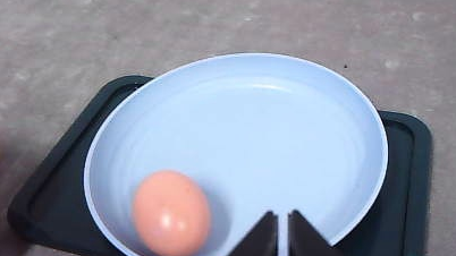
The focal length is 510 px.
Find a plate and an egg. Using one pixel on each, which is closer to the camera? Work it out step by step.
Plate: pixel (275, 133), depth: about 37.9 cm
Egg: pixel (171, 212), depth: about 28.9 cm
Depths: 28.9 < 37.9
Closer to the camera: egg
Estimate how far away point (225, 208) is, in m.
0.335
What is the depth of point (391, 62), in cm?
45.4
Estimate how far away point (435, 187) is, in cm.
35.0
